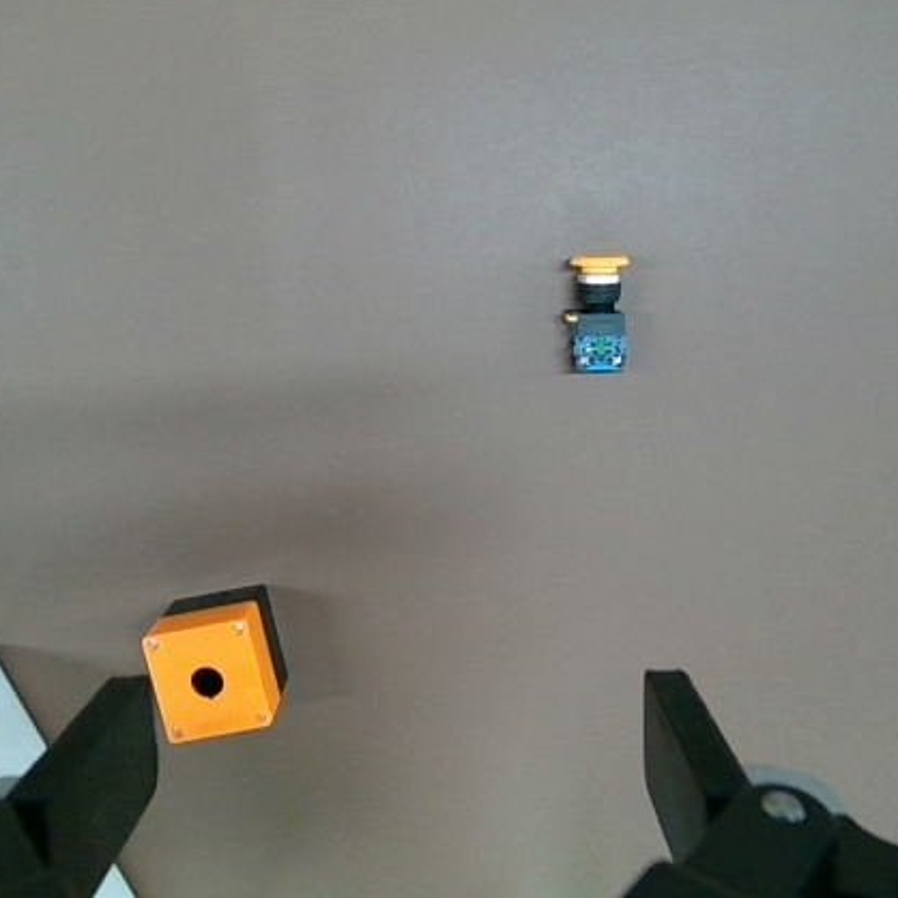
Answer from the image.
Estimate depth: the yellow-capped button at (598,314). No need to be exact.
55 centimeters.
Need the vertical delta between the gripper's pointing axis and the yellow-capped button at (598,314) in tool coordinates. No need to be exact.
6 centimeters up.
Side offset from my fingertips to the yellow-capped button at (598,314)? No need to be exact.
11 centimeters to the right.
